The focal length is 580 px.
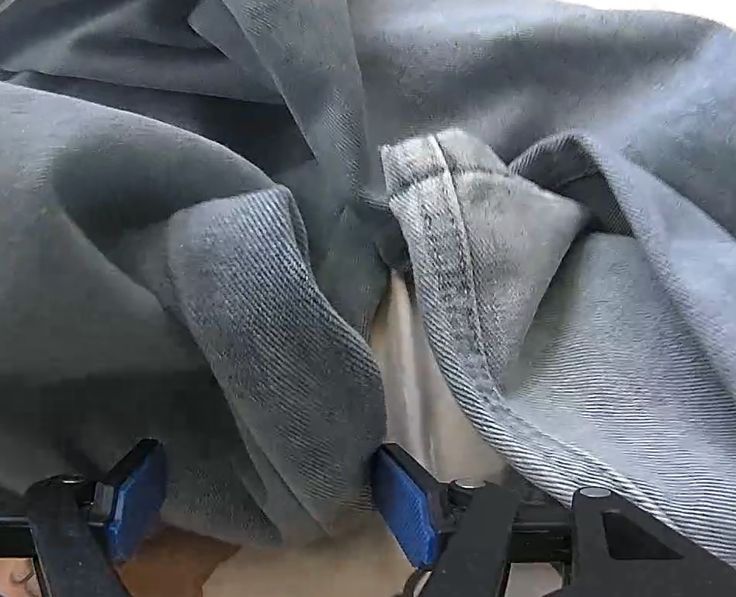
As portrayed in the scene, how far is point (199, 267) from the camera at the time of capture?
0.104 metres

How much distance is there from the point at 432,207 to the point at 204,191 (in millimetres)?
69

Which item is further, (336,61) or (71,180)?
(336,61)

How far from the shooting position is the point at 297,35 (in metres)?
0.174

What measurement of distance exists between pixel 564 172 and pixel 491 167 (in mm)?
32

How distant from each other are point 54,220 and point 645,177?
16.9 centimetres

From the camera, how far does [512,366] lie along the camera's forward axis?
0.516 ft

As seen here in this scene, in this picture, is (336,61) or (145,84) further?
(145,84)

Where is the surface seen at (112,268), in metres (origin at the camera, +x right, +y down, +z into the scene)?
(-0.051, -0.006, 0.108)

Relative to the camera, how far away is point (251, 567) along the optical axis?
189 millimetres

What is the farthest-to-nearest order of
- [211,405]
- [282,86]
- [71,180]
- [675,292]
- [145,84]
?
[145,84] > [282,86] > [675,292] > [211,405] > [71,180]

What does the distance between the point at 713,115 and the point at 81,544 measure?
21.8 centimetres

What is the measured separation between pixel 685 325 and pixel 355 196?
0.107 m

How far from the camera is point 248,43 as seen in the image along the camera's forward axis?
0.181 m

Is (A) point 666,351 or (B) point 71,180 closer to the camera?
(B) point 71,180

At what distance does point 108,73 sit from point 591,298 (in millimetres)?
198

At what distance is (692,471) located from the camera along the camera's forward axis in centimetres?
12.6

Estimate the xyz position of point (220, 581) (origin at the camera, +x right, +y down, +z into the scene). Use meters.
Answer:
(-0.052, 0.104, 0.190)

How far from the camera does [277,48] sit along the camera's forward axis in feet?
0.566

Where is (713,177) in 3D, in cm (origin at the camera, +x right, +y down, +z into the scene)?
(12.5, -4.4, 17.7)

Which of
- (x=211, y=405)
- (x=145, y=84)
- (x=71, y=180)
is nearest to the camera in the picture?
(x=71, y=180)

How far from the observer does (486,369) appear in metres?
0.151

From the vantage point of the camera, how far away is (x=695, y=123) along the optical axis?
0.175 meters
